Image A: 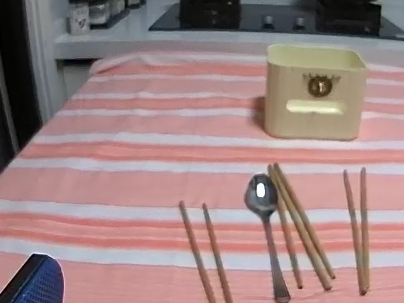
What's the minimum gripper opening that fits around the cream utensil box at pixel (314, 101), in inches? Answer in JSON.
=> {"answer_in": 6.3}
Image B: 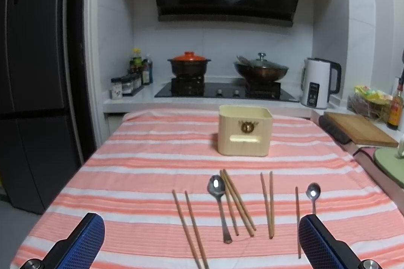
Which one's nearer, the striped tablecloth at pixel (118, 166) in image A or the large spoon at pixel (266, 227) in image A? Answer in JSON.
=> {"answer": "large spoon"}
